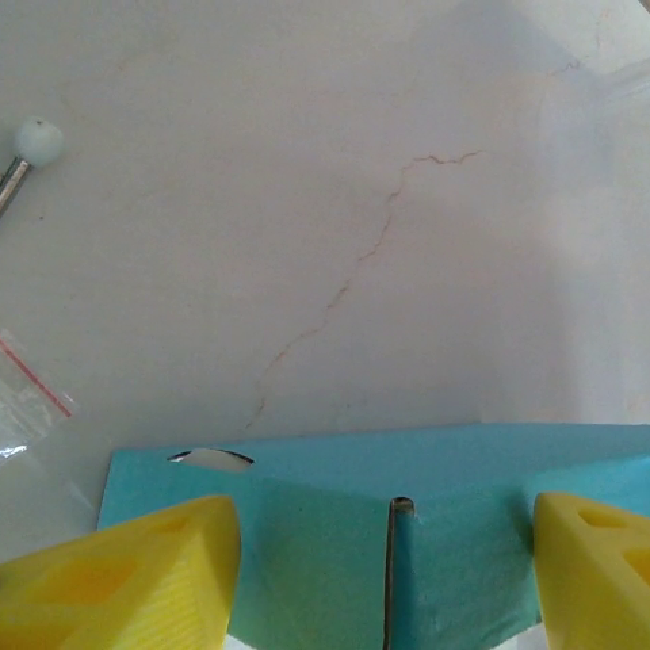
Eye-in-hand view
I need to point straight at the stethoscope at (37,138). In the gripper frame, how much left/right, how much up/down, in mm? left: 94 mm / up: 55 mm
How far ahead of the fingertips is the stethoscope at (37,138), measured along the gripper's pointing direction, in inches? 3.2 in
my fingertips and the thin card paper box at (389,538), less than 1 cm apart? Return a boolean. false
